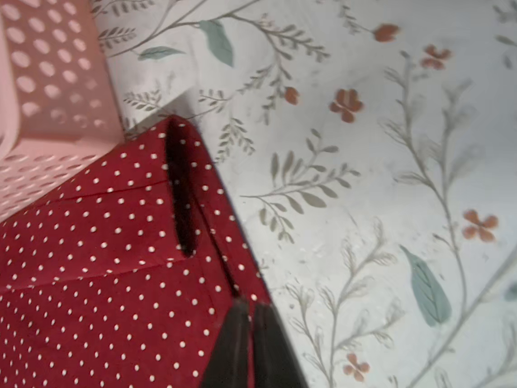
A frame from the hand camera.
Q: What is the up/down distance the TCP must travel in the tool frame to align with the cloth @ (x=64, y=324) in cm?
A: down: 14.0
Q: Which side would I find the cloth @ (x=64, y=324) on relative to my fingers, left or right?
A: left
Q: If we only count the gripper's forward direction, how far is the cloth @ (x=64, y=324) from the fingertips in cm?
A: 9.7
